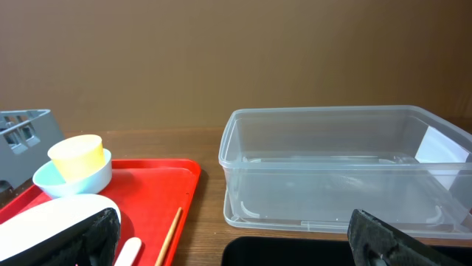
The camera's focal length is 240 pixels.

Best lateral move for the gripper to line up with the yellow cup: left.
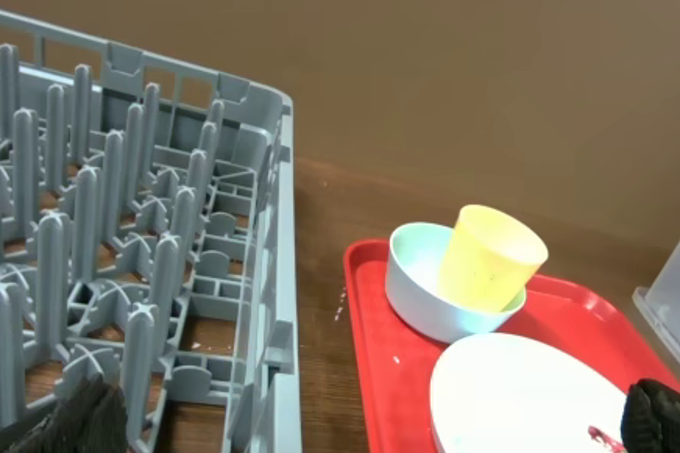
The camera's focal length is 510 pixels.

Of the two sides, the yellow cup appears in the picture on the right.
